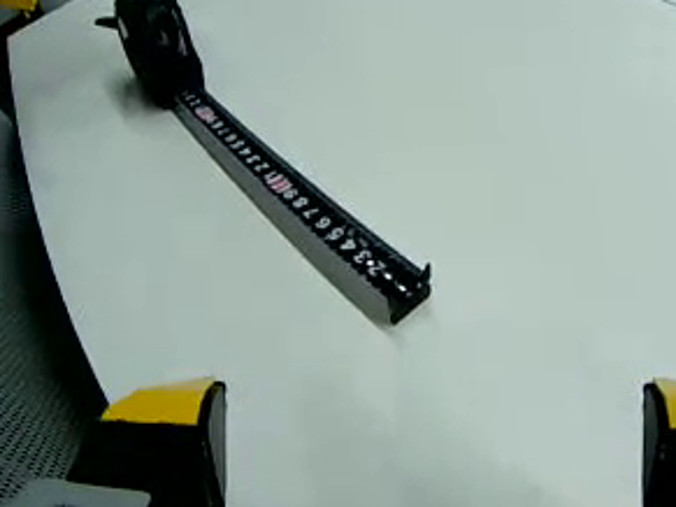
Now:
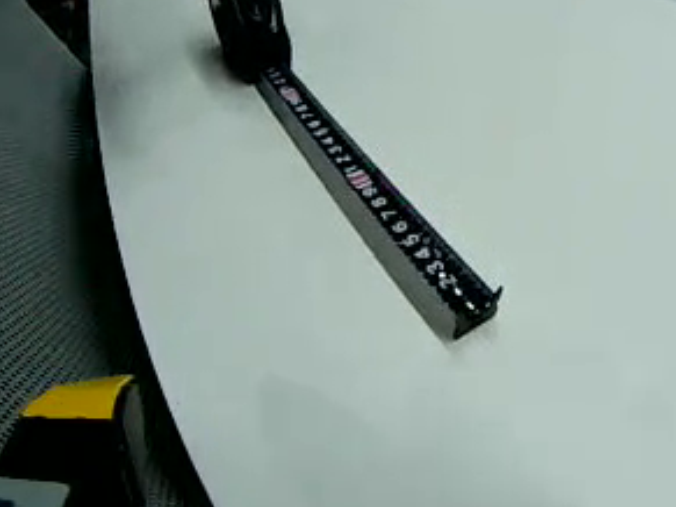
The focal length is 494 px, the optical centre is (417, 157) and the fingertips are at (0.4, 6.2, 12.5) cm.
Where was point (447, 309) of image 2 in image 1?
[379, 295]
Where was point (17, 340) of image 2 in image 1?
out of view
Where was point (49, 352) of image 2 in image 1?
[7, 393]
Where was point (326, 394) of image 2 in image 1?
[272, 394]
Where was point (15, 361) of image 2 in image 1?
out of view
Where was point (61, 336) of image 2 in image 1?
[17, 376]
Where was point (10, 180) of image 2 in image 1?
out of view
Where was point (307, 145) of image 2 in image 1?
[226, 159]
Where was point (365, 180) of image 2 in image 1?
[285, 183]
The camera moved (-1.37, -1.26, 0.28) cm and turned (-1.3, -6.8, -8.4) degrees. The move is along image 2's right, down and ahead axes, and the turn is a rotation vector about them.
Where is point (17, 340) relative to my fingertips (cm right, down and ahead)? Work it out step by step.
In image 1: out of view, so can't triangulate
Estimated depth: about 15.0 cm
Right of the camera: about -17.3 cm
Down from the camera: about 7.9 cm
Offset = (right, down, depth) - fingertips = (-17.3, 7.9, 15.0) - (0.4, 6.2, 12.5) = (-17.7, 1.7, 2.5) cm
Between the fingers? no
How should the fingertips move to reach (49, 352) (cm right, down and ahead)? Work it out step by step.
In image 1: (7, 393)
Lens distortion: too large to triangulate
Estimated depth: about 16.6 cm
Right of the camera: about -16.8 cm
Down from the camera: about 8.9 cm
Offset = (right, down, depth) - fingertips = (-16.8, 8.9, 16.6) - (0.4, 6.2, 12.5) = (-17.2, 2.7, 4.1) cm
Between the fingers? no
